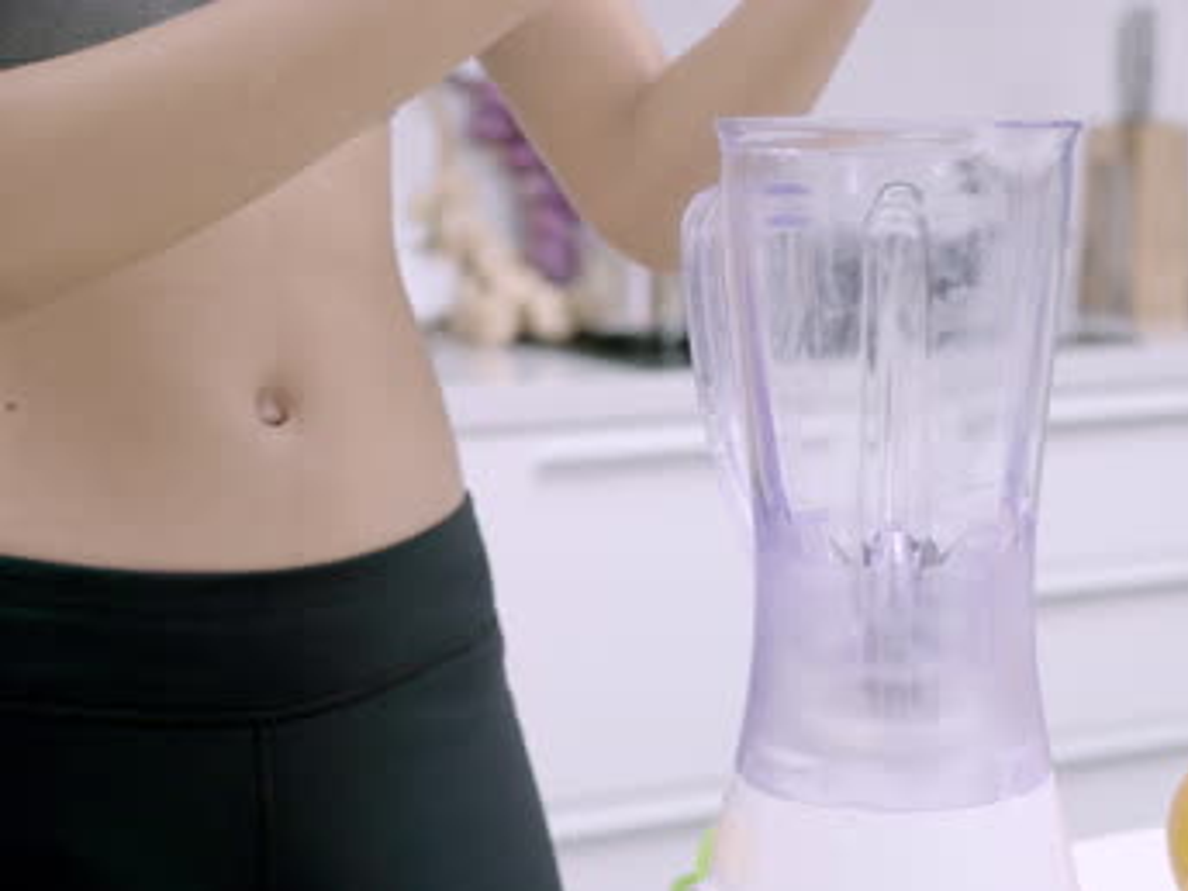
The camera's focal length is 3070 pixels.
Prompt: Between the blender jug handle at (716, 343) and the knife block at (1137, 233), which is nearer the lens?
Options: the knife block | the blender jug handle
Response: the blender jug handle

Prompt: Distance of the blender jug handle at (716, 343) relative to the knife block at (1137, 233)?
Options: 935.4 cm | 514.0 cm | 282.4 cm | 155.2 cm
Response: 155.2 cm

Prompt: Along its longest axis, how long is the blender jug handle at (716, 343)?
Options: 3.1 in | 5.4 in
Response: 5.4 in

